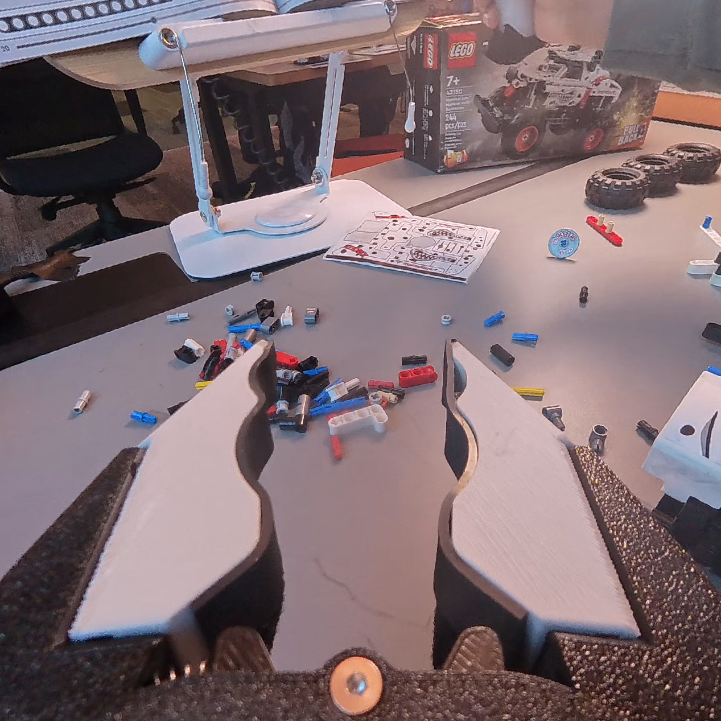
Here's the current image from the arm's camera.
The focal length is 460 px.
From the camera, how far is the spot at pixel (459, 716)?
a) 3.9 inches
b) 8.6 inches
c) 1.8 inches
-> c
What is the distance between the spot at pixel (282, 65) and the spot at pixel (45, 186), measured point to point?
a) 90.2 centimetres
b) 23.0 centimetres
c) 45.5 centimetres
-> a
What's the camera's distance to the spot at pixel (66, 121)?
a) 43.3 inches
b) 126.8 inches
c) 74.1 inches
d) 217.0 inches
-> c
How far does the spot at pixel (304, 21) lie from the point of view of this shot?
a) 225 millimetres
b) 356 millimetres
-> b
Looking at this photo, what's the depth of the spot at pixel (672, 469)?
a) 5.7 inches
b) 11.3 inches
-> a
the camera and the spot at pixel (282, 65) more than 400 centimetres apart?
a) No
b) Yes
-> a
